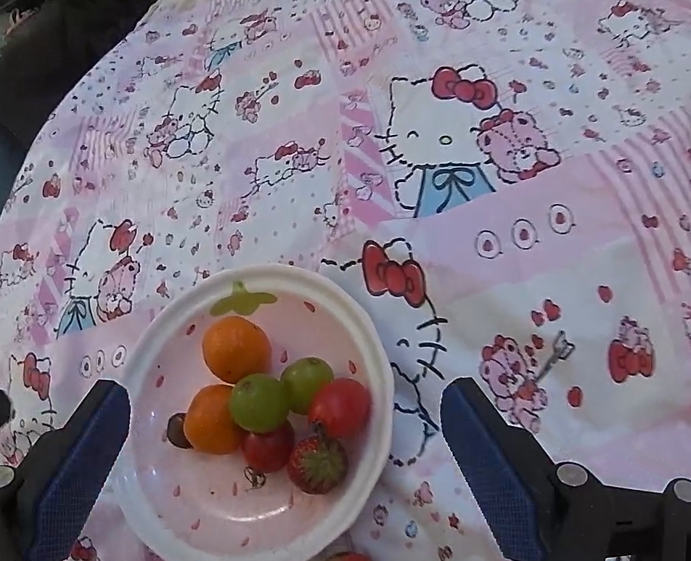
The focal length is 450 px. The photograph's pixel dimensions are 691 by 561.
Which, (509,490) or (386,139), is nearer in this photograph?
(509,490)

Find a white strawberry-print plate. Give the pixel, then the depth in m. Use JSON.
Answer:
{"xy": [361, 341], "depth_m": 0.247}

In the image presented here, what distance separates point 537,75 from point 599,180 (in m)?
0.104

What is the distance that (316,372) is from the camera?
0.788 ft

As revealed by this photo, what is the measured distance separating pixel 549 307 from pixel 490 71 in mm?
187

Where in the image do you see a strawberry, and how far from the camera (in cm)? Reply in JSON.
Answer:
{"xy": [318, 464], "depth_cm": 20.9}

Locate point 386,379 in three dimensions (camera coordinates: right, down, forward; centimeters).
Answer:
(2.2, 5.0, 22.5)

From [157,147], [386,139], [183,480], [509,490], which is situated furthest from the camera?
[157,147]

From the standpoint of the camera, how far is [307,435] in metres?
0.241

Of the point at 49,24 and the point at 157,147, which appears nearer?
the point at 157,147

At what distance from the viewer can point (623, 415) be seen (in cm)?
17.8

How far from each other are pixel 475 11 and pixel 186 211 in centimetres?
31.7

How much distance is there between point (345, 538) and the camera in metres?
0.206

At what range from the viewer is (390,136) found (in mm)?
310

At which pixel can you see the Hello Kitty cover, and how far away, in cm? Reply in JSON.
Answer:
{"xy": [557, 130], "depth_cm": 24.9}

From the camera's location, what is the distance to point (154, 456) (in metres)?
0.271

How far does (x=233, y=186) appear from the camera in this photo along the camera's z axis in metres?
0.360

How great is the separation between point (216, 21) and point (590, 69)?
54.6cm

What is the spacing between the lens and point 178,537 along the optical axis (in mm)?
225

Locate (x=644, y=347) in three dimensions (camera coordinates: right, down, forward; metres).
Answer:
(0.148, 0.034, 0.182)

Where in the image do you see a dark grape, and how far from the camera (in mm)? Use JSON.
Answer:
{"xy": [176, 430], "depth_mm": 262}
